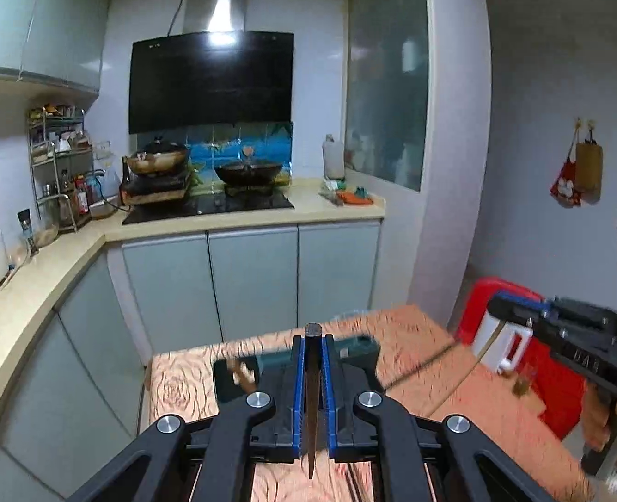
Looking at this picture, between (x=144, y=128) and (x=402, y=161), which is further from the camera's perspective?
(x=144, y=128)

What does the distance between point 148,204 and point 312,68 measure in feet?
3.790

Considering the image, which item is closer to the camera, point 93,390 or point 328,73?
point 93,390

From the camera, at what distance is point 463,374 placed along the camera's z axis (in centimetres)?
48.3

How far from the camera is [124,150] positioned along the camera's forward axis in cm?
126.8

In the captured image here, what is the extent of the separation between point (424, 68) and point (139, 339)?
166.2 cm

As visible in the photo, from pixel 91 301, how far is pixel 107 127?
1.013m

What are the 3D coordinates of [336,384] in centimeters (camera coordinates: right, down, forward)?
(0.9, 4.1, 8.2)

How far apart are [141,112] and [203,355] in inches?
49.56

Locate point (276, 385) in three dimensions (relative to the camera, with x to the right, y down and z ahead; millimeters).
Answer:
(-10, 42, 82)

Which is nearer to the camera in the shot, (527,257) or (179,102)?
(179,102)

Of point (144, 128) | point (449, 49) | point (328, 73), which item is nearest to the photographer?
point (449, 49)

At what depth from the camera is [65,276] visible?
0.600 m

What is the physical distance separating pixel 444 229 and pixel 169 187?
112.4 centimetres

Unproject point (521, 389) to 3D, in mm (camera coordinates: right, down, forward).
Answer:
(688, 426, 643)

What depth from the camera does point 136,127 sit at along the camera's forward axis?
115.1 centimetres

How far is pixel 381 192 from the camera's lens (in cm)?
125.0

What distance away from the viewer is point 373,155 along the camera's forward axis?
131.7 cm

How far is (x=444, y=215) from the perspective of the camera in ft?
3.298

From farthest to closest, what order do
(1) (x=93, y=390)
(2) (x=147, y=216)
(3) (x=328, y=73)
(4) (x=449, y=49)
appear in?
(3) (x=328, y=73)
(2) (x=147, y=216)
(4) (x=449, y=49)
(1) (x=93, y=390)

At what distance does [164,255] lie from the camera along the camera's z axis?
40.62 inches

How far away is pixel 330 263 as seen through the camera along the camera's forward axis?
1.265 metres

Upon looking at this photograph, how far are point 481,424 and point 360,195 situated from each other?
1.104 metres
